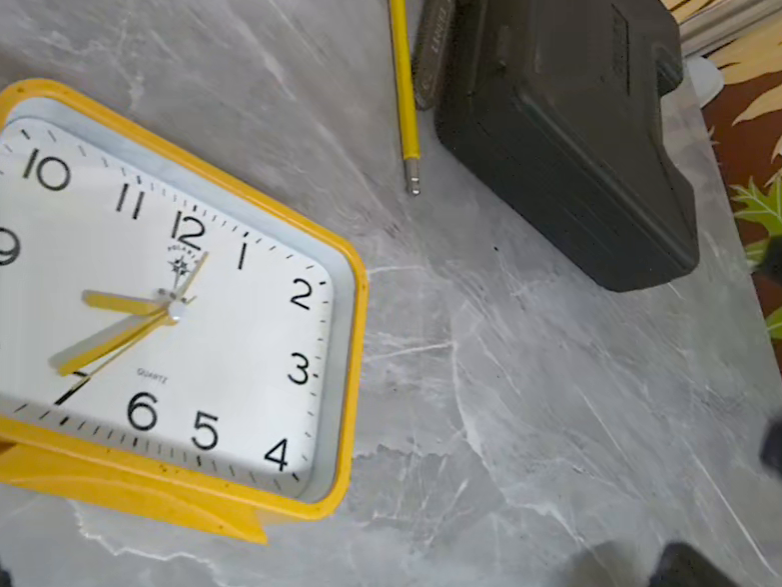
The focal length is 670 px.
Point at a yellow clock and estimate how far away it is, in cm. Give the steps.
Pixel: (122, 334)
Endpoints: (68, 497), (225, 173)
Size in pixels = √((225 − 68)² + (497 − 173)²) = 360 px
Actual size ≈ 10.6 cm
Distance = focal length × actual size / size in pixels = 670 × 10.6 / 360 = 19.7 cm
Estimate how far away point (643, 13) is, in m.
0.50
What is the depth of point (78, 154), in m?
0.22
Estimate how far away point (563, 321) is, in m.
0.42
